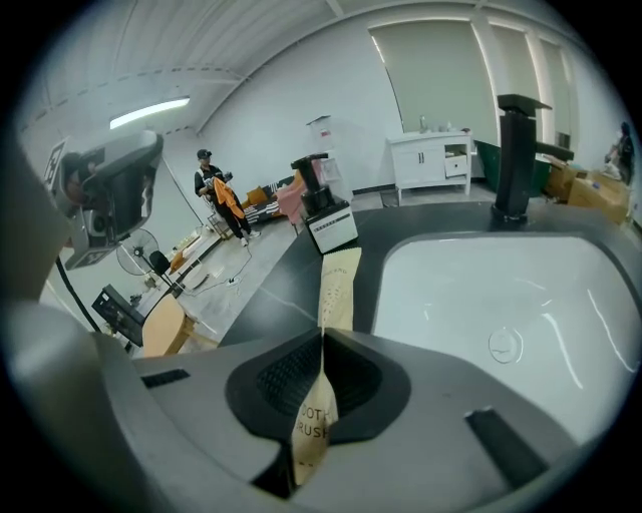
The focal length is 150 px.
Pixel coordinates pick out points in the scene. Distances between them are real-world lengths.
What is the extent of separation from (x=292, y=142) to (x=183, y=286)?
11.077 feet

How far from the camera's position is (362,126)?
1.80m

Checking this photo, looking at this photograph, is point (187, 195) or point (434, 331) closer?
point (434, 331)

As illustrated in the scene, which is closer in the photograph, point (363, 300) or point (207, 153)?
point (363, 300)

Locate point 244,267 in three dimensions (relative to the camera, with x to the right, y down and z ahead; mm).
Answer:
(-1077, 222, 1952)

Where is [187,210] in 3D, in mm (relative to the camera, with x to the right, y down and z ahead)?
(-3254, -973, 2855)

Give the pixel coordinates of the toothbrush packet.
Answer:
[337,285]

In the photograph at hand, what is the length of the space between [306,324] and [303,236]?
18.9cm

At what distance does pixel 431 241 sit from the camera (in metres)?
0.18

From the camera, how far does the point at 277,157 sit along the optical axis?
8.453 ft

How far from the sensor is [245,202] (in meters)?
3.36

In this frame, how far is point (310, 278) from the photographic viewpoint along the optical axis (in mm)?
213

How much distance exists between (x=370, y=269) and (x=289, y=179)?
3.06m

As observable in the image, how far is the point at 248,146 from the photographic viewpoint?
2561mm

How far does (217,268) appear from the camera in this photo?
7.462 ft

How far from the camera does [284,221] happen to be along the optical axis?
2.70 m

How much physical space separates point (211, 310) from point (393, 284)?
1997 millimetres
